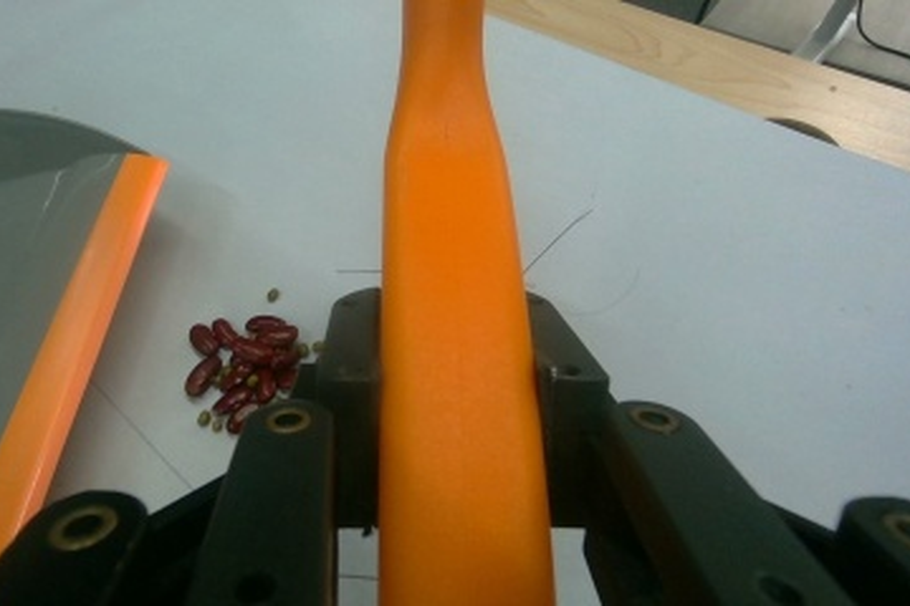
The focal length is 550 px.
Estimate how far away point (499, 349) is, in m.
0.083
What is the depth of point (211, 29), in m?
0.341
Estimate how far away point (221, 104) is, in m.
0.299
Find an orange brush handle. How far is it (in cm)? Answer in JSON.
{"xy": [461, 491], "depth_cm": 7.2}
